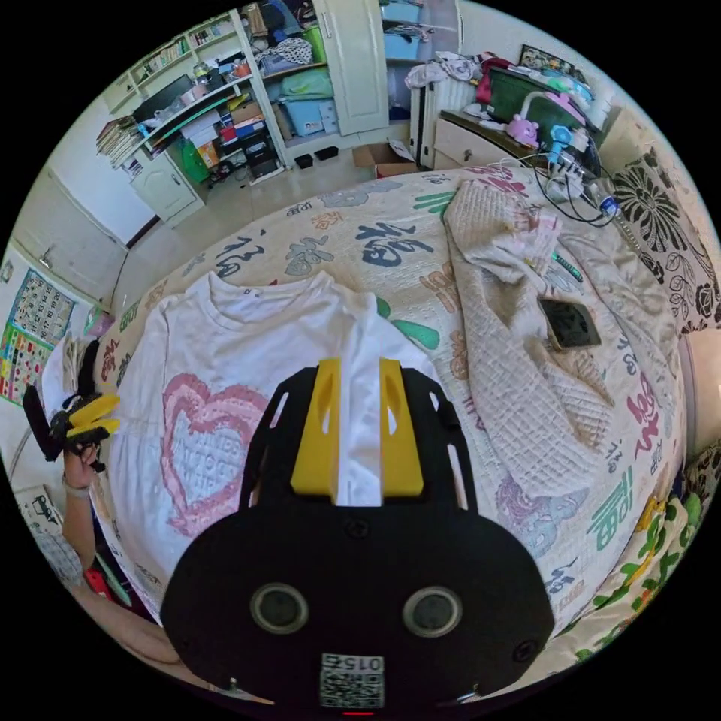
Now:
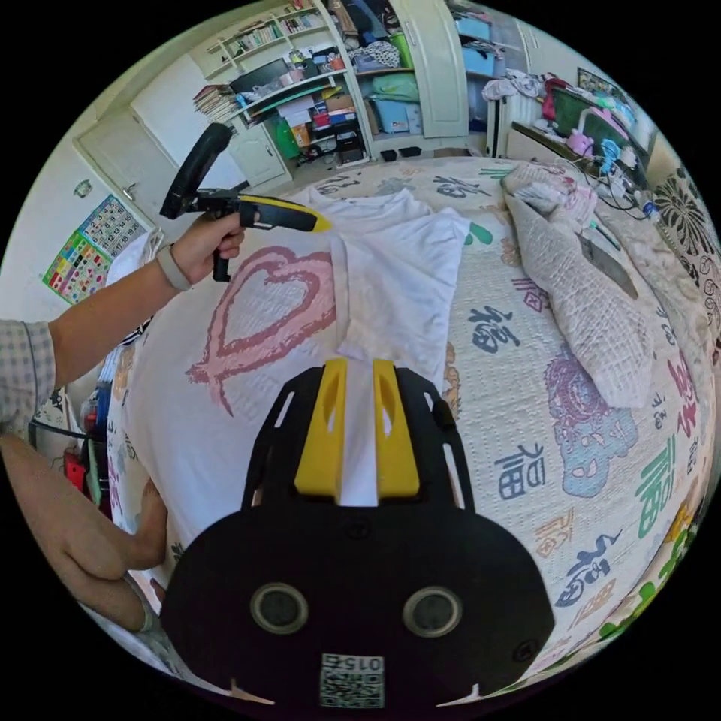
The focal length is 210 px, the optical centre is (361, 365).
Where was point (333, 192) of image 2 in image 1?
[235, 272]
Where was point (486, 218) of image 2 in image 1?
[430, 307]
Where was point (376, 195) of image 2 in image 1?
[286, 279]
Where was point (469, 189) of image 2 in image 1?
[404, 244]
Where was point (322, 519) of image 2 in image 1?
on the gripper
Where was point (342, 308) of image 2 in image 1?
hidden
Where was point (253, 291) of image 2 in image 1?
[188, 449]
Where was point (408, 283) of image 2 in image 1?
[349, 439]
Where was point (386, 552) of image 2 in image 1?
on the gripper
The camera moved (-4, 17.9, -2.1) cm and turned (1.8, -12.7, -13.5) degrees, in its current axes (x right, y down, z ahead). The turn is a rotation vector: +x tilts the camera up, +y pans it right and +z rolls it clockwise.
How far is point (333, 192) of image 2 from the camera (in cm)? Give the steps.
Match in image 1: (235, 272)
Lens distortion: too large to triangulate
Depth by eye: about 34.9 cm
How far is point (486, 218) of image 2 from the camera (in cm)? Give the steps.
Match in image 1: (430, 307)
Lens distortion: too large to triangulate
Depth by eye: about 23.2 cm
